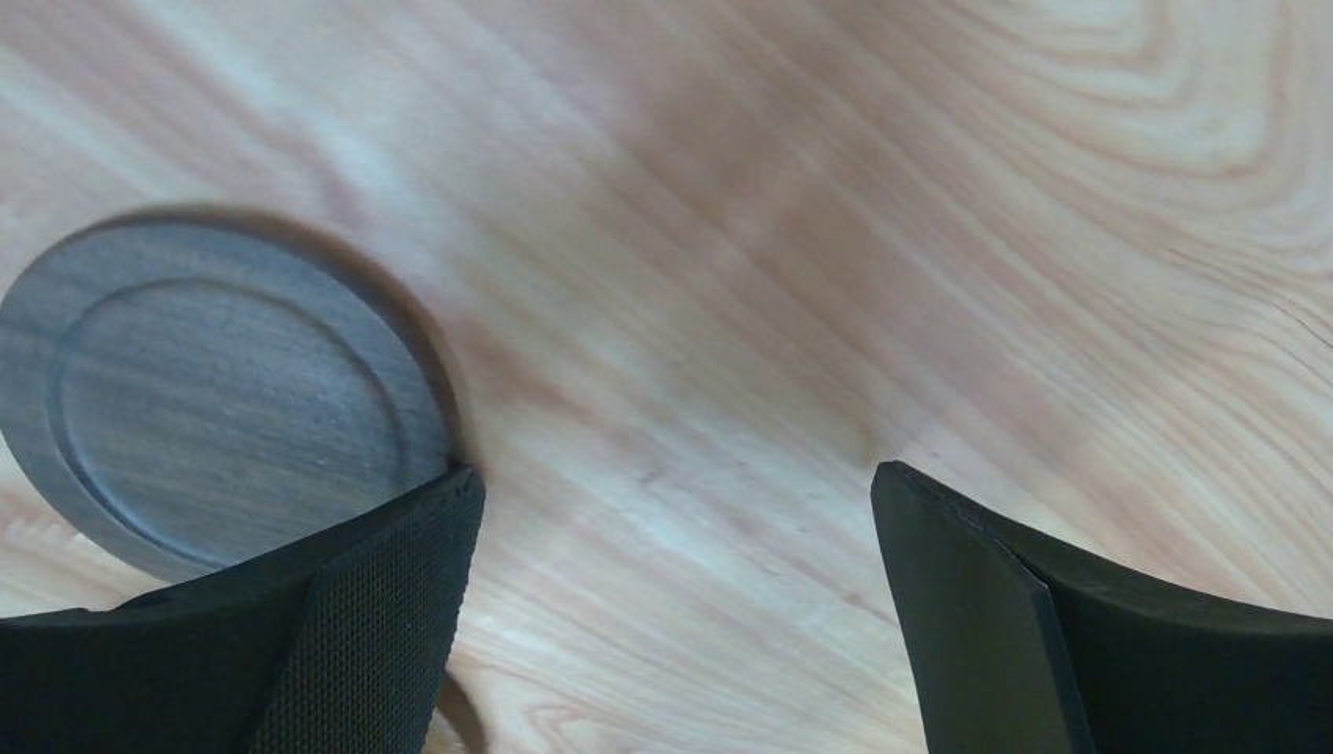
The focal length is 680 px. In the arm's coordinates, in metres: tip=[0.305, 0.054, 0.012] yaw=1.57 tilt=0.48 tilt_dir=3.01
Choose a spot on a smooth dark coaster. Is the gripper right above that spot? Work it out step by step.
Smooth dark coaster: at (228, 404)
Spot straight below the gripper: (674, 460)
Gap right in the picture ≈ -0.093 m
Gap up in the picture ≈ 0.016 m
Picture right, in the arm's axes = (cos(yaw), sin(yaw)) = (cos(1.57), sin(1.57)) = (0.001, 1.000)
Picture up, in the arm's axes = (-sin(yaw), cos(yaw)) = (-1.000, 0.001)
Move = gap right × picture right + gap up × picture up = -0.093 × (0.001, 1.000) + 0.016 × (-1.000, 0.001) = (-0.016, -0.093) m
Target = tip + move = (0.305, 0.054) + (-0.016, -0.093) = (0.289, -0.039) m
Length of the move = √((-0.016)² + (-0.093)²) = 0.094 m
Lined up (within 0.02 m)? 0.094 ≥ 0.02, so no
